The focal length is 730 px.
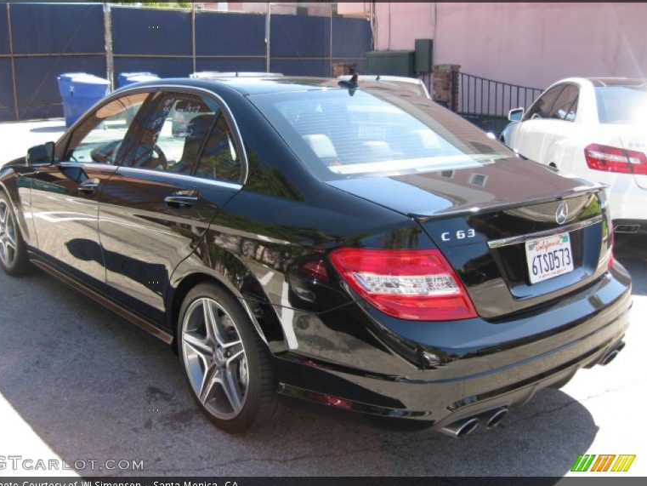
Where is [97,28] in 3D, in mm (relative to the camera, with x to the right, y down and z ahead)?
(-6264, -5934, 20023)

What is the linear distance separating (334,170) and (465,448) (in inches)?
56.9

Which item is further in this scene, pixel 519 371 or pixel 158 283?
pixel 158 283

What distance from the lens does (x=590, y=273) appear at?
10.9 feet

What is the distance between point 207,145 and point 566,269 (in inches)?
73.3

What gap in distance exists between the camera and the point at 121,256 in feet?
13.7

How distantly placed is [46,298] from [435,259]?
377 cm

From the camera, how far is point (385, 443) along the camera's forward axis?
3476mm

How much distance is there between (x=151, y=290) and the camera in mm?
3923

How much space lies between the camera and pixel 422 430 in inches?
110

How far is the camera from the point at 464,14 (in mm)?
17103

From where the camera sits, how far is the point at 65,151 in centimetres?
507

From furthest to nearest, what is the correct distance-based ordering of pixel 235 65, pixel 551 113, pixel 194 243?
1. pixel 235 65
2. pixel 551 113
3. pixel 194 243

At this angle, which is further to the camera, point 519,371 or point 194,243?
point 194,243

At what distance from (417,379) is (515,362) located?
0.43 m

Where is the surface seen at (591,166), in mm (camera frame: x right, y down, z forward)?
(2225, -636, 6039)

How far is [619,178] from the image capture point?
19.2 feet

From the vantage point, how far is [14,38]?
60.8ft

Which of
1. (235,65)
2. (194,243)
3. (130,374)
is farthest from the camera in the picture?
(235,65)

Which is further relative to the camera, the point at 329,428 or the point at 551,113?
the point at 551,113

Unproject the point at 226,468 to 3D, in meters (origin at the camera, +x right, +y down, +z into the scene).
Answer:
(-0.43, 1.01, 3.25)

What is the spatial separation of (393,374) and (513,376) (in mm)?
502

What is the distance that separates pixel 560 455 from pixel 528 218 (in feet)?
3.79
